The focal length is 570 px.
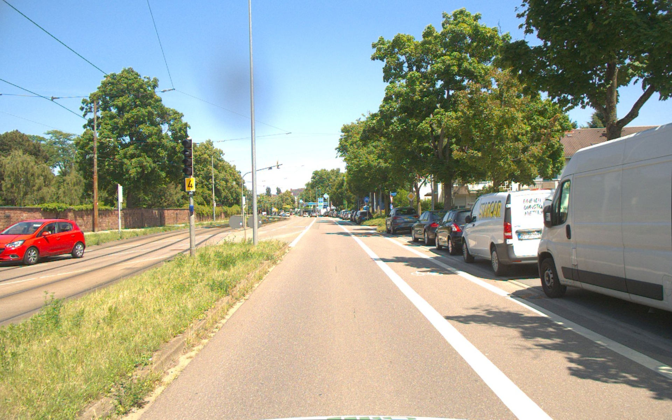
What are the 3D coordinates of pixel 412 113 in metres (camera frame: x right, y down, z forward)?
(4.40, -5.54, 35.28)

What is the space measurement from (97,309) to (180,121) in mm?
60212

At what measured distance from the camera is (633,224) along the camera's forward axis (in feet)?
23.7

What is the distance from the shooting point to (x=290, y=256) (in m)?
18.5

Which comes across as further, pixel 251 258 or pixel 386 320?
pixel 251 258

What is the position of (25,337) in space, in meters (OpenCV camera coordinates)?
(-3.53, 1.40, 6.31)

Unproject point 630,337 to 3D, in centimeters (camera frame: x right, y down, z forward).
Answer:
(348, 150, 680)

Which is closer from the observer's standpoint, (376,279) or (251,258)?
(376,279)

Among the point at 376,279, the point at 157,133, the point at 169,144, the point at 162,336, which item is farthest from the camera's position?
the point at 169,144

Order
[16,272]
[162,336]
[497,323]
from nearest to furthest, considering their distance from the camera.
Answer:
[162,336]
[497,323]
[16,272]

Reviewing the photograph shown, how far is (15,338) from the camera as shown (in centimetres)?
634

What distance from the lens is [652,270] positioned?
6863 mm

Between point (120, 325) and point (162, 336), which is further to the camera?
point (120, 325)

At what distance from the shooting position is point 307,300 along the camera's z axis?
939 centimetres

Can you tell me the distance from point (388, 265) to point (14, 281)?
9.54 metres

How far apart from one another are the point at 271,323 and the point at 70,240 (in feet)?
54.0

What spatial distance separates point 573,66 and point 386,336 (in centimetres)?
945

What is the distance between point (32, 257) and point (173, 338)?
52.6 ft

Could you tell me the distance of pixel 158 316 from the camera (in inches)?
279

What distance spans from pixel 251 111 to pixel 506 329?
1498 centimetres

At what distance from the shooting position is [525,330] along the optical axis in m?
7.19

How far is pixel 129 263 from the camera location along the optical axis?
1835 cm

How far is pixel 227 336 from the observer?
6.74m
